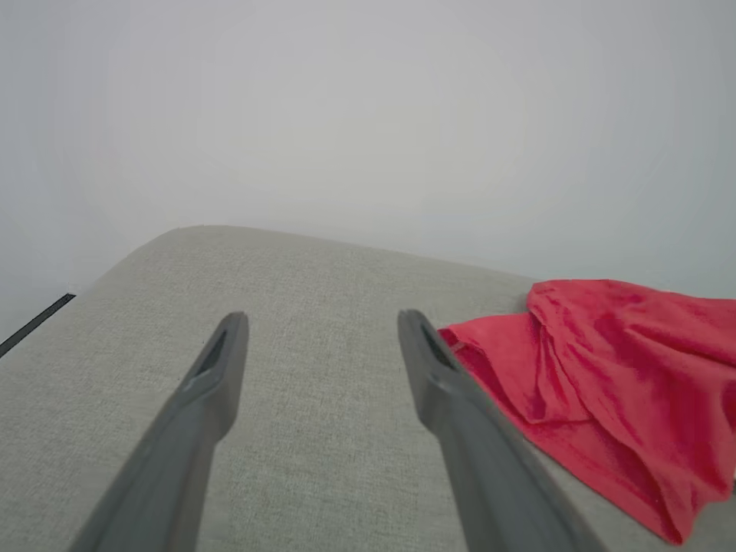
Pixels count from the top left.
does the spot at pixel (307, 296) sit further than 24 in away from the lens no
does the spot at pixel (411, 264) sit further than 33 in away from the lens no
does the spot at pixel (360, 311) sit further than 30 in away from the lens no
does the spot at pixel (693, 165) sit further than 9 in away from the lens yes
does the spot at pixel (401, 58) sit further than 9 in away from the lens yes
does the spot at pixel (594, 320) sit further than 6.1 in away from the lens yes
